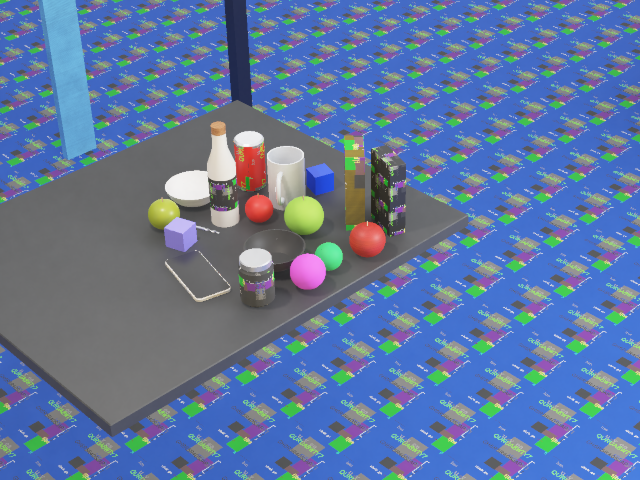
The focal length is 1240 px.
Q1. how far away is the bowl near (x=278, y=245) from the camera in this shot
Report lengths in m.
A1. 2.54 m or so.

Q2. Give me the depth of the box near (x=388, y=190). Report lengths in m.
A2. The depth is 2.53 m.

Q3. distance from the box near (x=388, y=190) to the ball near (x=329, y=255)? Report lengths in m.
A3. Just about 0.19 m.

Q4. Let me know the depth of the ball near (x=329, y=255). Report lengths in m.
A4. Maybe 2.45 m.

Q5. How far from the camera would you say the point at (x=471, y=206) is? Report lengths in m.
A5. 4.21 m from the camera.

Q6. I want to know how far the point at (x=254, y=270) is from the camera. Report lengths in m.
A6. Estimated at 2.34 m.

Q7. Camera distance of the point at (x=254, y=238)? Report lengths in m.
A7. Roughly 2.53 m.

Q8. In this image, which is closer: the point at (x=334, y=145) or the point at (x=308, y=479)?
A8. It looks like the point at (x=308, y=479) is nearer.

